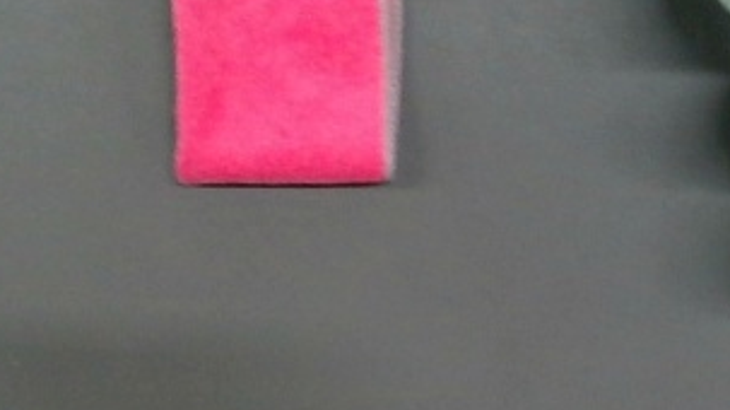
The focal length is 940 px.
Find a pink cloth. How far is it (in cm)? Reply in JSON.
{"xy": [285, 78], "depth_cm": 50.6}
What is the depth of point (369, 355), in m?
0.556
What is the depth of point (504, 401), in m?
0.556
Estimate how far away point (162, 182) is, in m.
0.543
